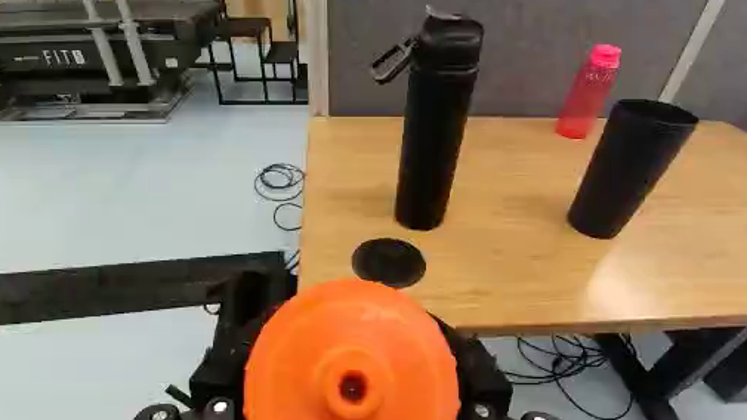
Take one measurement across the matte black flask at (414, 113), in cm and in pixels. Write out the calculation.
Actual span ≈ 21.5 cm
Opposite edges: (394, 199), (438, 12)
Span in pixels = sqrt((438 - 394)^2 + (199 - 12)^2) = 192 px
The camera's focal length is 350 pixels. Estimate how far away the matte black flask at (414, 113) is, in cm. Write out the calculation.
Depth = focal length * actual span / span in pixels = 350 * 21.5 / 192 = 39.2 cm
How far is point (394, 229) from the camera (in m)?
0.49
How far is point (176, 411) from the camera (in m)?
0.12
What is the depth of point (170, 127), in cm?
239.2
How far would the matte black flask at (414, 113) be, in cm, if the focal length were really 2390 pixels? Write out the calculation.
Depth = focal length * actual span / span in pixels = 2390 * 21.5 / 192 = 267.6 cm
